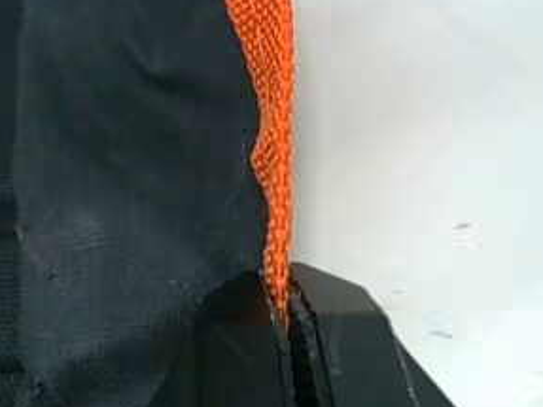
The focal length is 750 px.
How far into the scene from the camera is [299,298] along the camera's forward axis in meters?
0.087

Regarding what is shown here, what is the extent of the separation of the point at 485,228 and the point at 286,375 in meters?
0.044

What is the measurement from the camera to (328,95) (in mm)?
116

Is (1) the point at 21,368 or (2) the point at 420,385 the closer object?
(2) the point at 420,385

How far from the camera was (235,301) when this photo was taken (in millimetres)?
84

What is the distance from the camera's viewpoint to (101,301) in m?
0.103

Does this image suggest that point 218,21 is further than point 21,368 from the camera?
Yes

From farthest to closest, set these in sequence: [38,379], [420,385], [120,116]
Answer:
[120,116], [38,379], [420,385]

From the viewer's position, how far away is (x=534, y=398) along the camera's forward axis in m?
0.093

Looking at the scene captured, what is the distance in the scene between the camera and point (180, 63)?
0.125 meters

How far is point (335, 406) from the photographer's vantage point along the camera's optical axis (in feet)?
0.217

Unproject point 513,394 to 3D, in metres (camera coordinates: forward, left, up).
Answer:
(0.094, -0.030, -0.023)

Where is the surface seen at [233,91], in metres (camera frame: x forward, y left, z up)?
(0.118, 0.006, 0.018)

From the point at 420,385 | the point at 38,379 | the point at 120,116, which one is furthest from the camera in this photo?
the point at 120,116

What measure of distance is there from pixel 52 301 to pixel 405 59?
0.209 ft

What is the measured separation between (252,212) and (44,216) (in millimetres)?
33

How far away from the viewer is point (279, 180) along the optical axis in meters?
0.107

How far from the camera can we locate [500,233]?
102 mm

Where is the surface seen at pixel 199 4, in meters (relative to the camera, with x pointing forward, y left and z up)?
(0.130, 0.013, 0.035)

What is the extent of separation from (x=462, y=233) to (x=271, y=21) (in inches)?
1.77

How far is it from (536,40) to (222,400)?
75 millimetres

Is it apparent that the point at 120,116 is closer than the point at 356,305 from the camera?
No

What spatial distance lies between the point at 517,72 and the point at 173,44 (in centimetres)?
5.5
